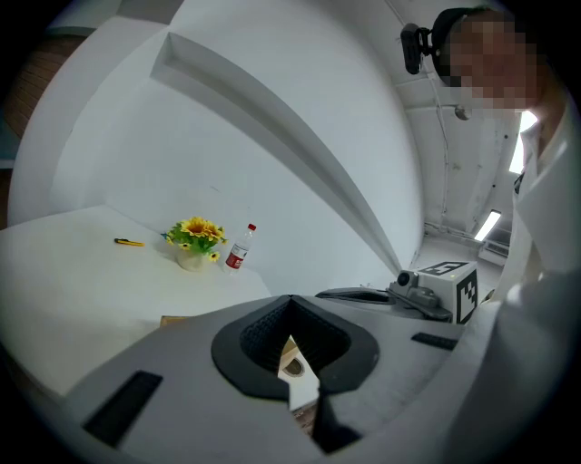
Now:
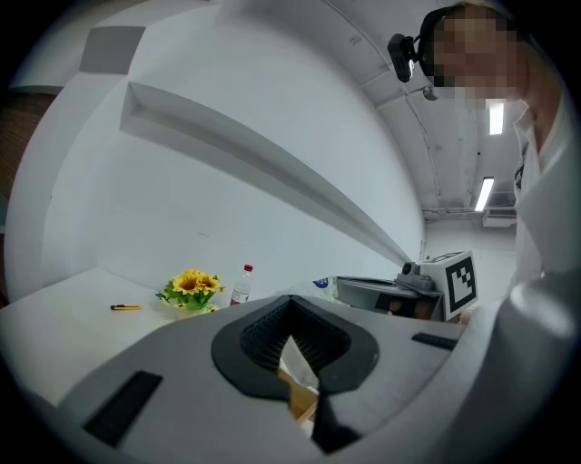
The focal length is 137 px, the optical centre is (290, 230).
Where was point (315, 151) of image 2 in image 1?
[338, 136]
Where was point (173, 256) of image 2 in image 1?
[184, 204]
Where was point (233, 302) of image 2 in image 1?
[232, 256]
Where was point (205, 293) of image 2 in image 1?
[210, 239]
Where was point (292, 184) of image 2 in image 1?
[309, 162]
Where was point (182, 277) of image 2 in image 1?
[190, 222]
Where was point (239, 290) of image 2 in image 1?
[239, 245]
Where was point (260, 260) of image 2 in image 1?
[264, 225]
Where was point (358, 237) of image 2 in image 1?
[358, 230]
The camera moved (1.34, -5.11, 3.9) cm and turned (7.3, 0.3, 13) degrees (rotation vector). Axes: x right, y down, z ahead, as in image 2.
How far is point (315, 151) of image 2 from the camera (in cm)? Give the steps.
In image 1: (338, 136)
Lens distortion: too large to triangulate
Depth ≈ 61.5 cm
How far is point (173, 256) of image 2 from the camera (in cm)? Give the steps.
In image 1: (184, 204)
Lens distortion: too large to triangulate
Depth ≈ 44.1 cm
